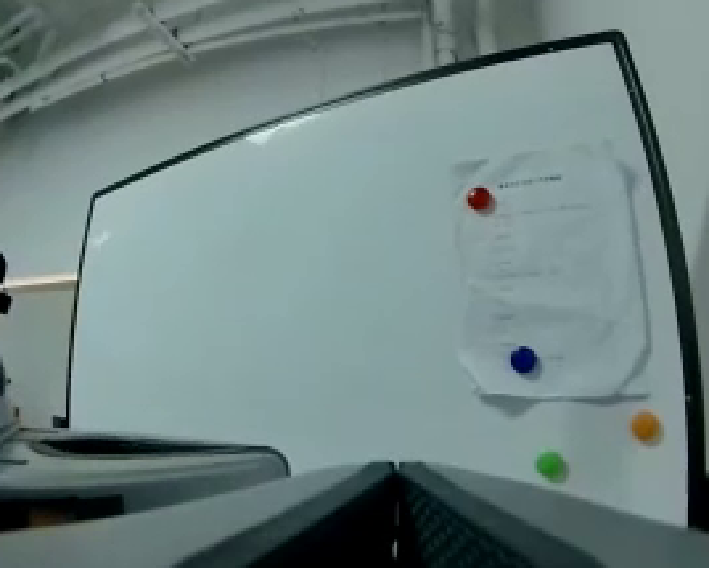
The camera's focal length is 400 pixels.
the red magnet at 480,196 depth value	47.6 cm
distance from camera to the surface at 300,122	65.0 cm
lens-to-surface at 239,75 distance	185.2 cm
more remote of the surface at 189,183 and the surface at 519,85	the surface at 189,183
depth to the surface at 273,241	62.6 cm
